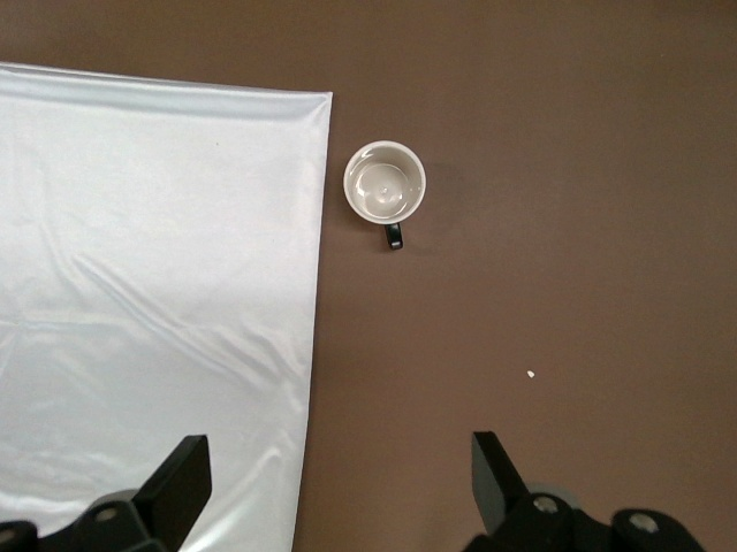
Operator: please estimate depth for the point at (597, 114)
Use a full sentence.
Robot: The point at (597, 114) is at a depth of 24.0 inches.
Operator: Find out if the point at (688, 114) is farther than 11 inches from the camera
Return a boolean.
Robot: true
Operator: Please compute the straight-line distance between the point at (510, 119) and the point at (267, 137). Use a full sentence.
Robot: The actual distance between the point at (510, 119) and the point at (267, 137) is close to 13.1 inches.
Operator: Is distance camera to the point at (663, 64) smaller than 46 inches? Return a boolean.
Robot: true
